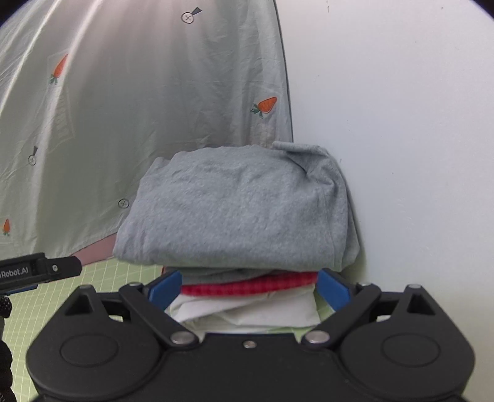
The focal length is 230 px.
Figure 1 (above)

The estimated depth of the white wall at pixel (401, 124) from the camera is 169 mm.
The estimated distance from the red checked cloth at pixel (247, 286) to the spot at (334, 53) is 314 mm.
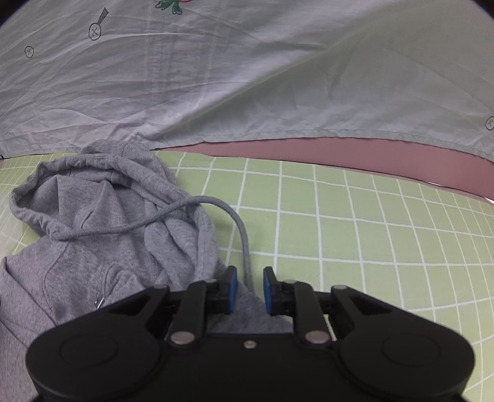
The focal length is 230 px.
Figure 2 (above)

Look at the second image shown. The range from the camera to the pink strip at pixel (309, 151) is 258 mm.
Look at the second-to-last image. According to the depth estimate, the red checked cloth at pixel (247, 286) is 285 mm from the camera.
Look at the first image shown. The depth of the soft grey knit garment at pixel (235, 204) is 287 mm.
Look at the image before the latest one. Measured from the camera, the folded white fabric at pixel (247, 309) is 321 mm away.
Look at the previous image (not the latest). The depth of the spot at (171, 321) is 62 mm.
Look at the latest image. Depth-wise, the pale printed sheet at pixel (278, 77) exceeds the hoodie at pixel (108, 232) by 43 mm.
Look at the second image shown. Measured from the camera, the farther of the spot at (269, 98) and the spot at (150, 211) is the spot at (269, 98).
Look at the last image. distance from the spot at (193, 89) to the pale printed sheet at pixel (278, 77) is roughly 93 mm
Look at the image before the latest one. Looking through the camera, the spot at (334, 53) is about 217 mm away.
